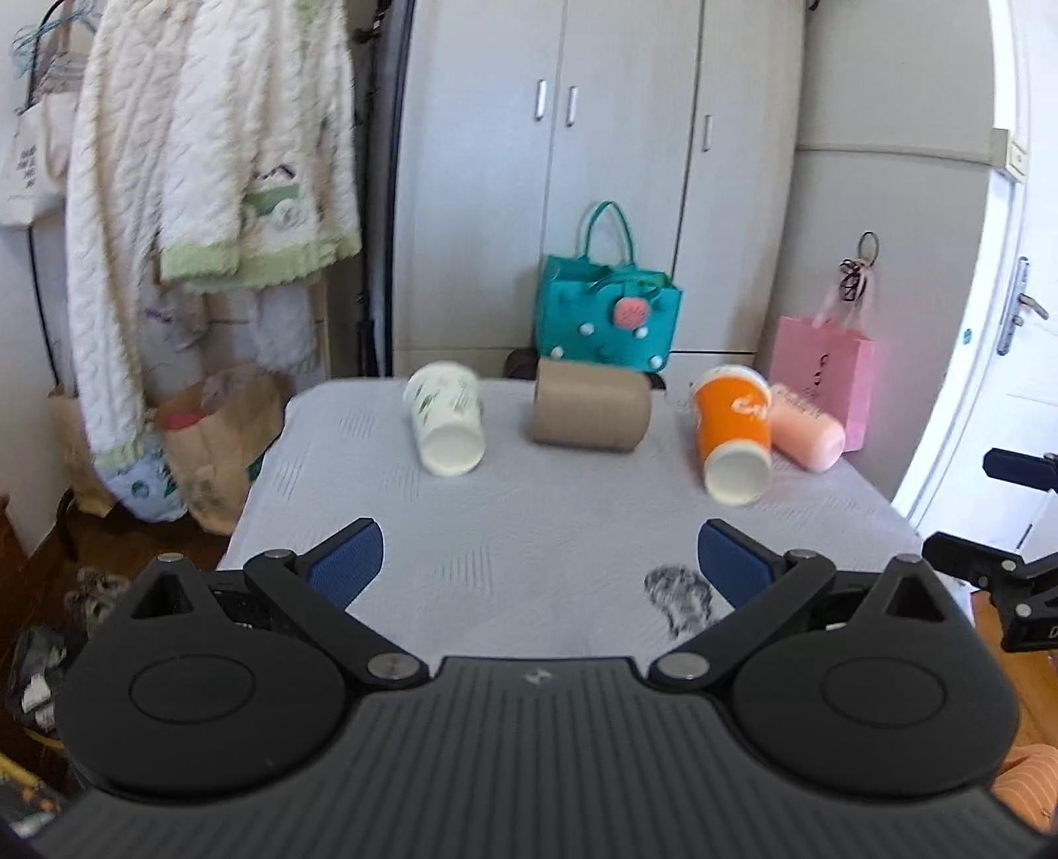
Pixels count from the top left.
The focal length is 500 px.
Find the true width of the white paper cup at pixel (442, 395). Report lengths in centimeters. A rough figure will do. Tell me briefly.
The breadth of the white paper cup at pixel (442, 395) is about 6 centimeters.
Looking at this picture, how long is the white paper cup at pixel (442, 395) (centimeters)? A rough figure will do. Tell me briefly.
In real life, the white paper cup at pixel (442, 395) is about 10 centimeters long.
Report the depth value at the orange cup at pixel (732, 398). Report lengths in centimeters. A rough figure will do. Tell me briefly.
The camera is separated from the orange cup at pixel (732, 398) by 44 centimeters.
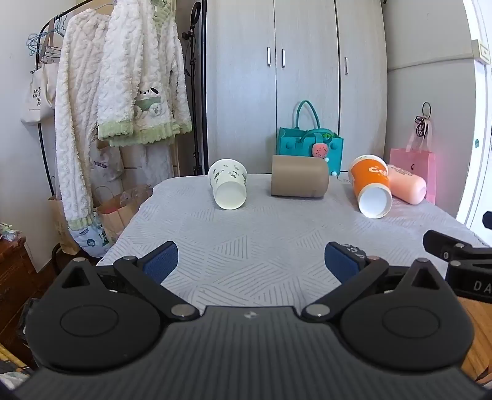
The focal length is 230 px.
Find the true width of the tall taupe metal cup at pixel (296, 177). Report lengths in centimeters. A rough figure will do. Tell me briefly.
The breadth of the tall taupe metal cup at pixel (296, 177) is about 7 centimeters.
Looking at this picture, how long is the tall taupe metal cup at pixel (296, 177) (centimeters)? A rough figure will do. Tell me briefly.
In real life, the tall taupe metal cup at pixel (296, 177) is about 11 centimeters long.
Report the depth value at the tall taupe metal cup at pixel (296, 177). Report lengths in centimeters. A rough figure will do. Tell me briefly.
The camera is separated from the tall taupe metal cup at pixel (296, 177) by 40 centimeters.
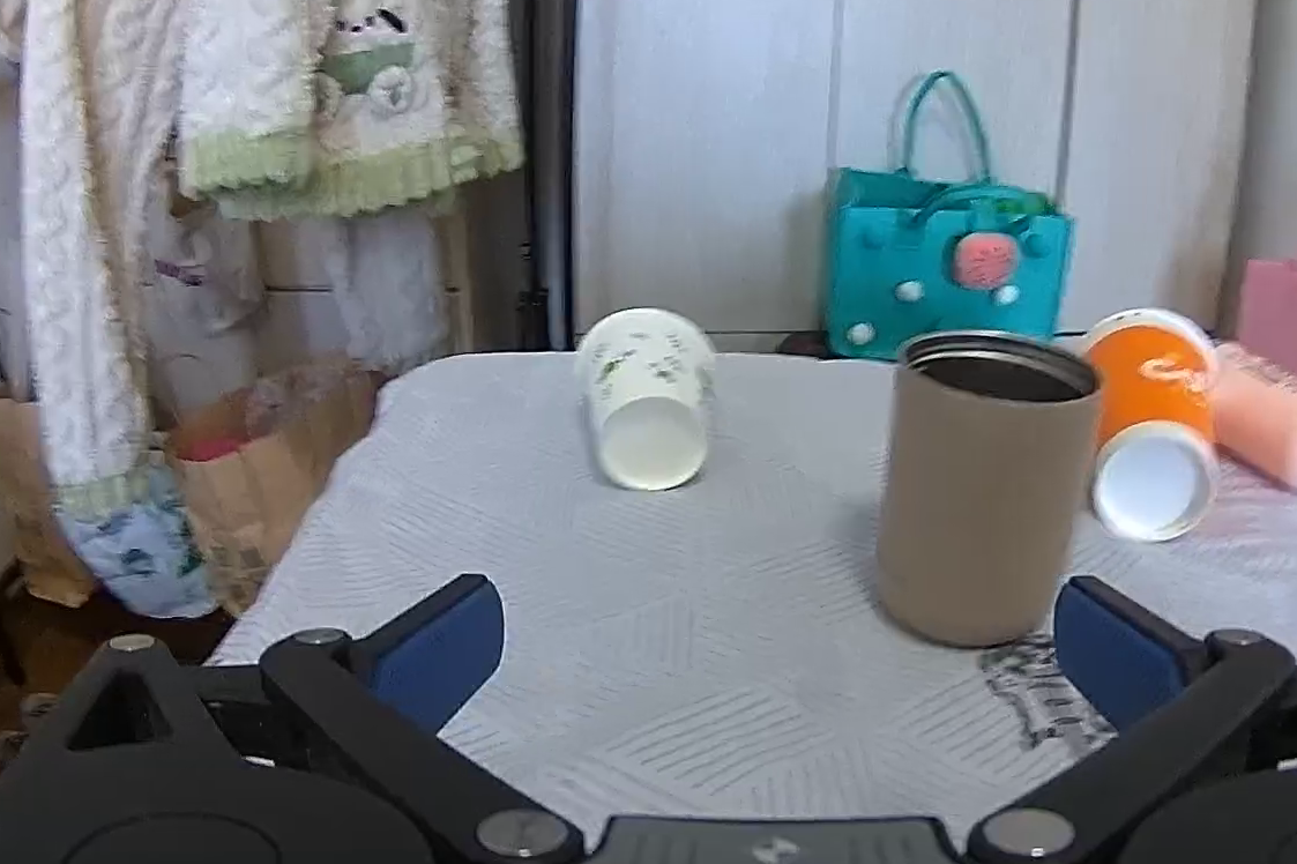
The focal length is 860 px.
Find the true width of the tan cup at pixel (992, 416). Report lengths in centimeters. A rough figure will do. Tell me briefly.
The breadth of the tan cup at pixel (992, 416) is about 7 centimeters.
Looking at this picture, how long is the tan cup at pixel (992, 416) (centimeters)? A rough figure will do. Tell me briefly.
In real life, the tan cup at pixel (992, 416) is about 12 centimeters long.
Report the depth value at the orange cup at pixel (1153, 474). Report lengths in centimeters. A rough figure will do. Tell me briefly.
The camera is separated from the orange cup at pixel (1153, 474) by 38 centimeters.
